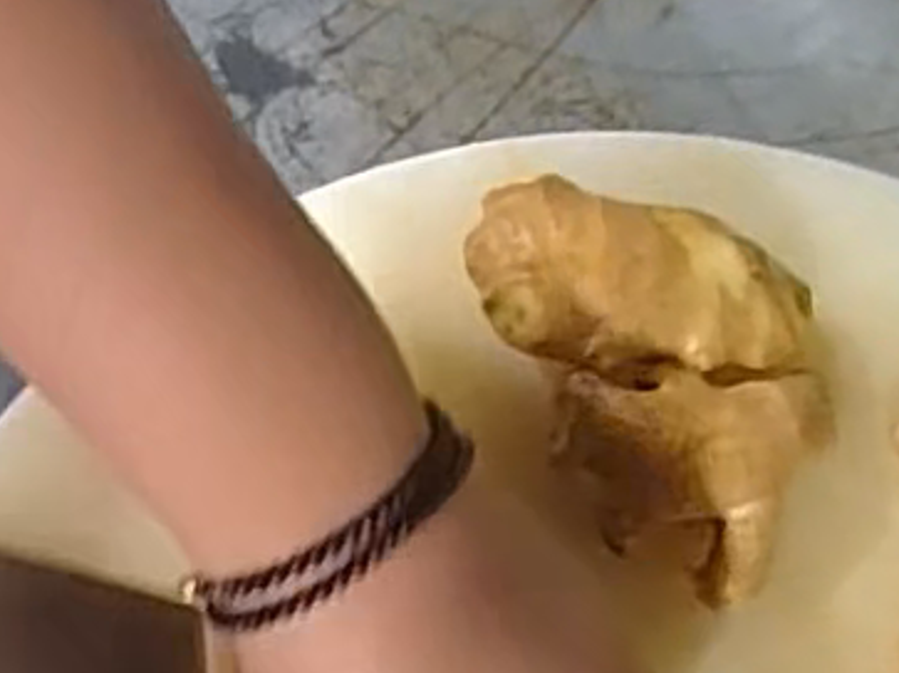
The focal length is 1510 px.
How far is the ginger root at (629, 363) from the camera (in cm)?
38.9
